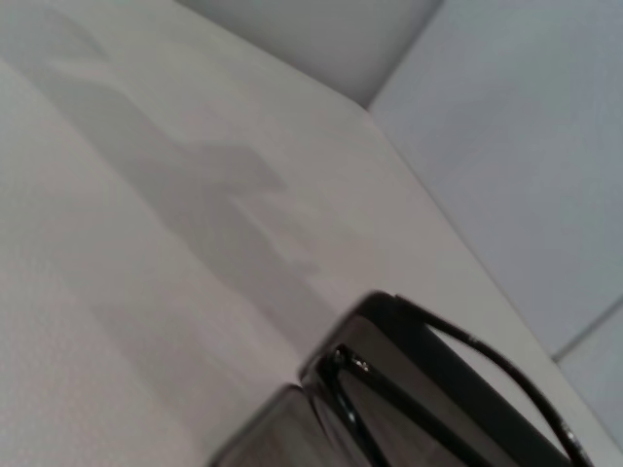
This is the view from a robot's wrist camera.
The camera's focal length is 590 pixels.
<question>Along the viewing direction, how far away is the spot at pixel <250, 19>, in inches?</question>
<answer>23.3</answer>
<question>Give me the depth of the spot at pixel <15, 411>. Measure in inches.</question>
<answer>6.8</answer>
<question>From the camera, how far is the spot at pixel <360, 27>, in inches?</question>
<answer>24.8</answer>
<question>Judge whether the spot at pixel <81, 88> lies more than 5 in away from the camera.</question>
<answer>Yes.</answer>
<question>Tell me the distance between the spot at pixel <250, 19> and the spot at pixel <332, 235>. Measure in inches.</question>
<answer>11.9</answer>
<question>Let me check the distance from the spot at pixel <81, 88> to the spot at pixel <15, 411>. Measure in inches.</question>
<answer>8.3</answer>
